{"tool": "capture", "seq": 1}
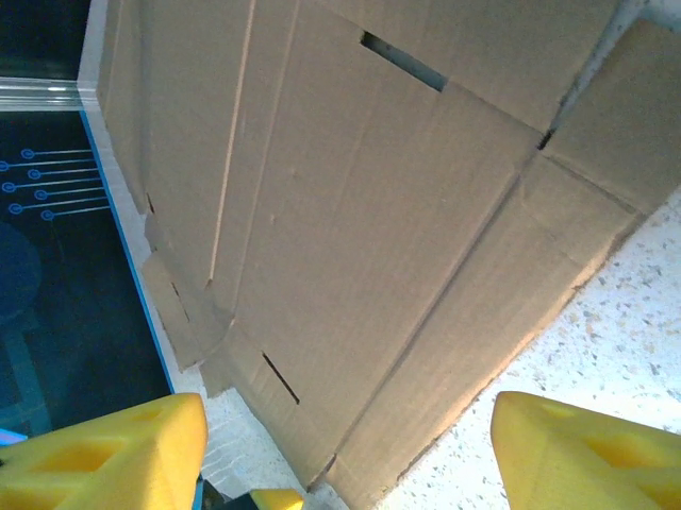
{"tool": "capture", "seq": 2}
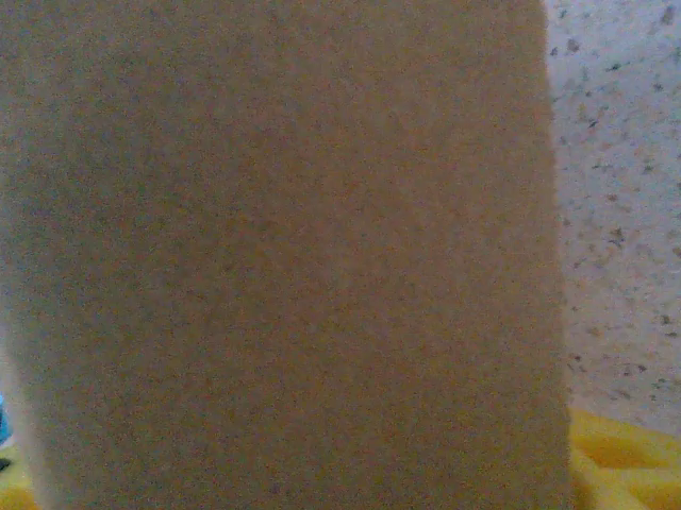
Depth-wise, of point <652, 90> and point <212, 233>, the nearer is point <212, 233>.
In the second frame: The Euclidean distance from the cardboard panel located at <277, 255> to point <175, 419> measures 21 millimeters.
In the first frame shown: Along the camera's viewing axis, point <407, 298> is 245 millimeters out.
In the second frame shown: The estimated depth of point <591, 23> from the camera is 92 millimeters.
